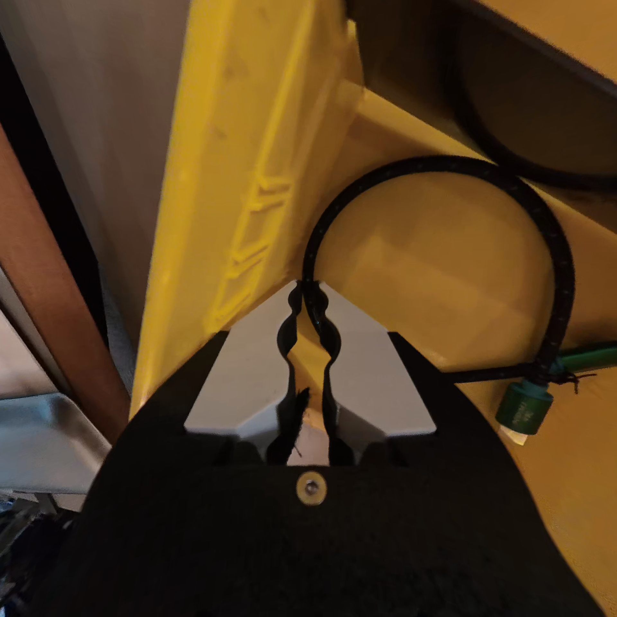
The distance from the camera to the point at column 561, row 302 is 0.122 meters.
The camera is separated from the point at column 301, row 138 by 0.083 meters.
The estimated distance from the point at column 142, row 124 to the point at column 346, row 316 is 0.152 meters.
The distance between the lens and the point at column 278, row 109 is 0.064 meters.
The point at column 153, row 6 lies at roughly 0.118 meters from the camera.
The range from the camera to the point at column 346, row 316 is 0.104 meters.
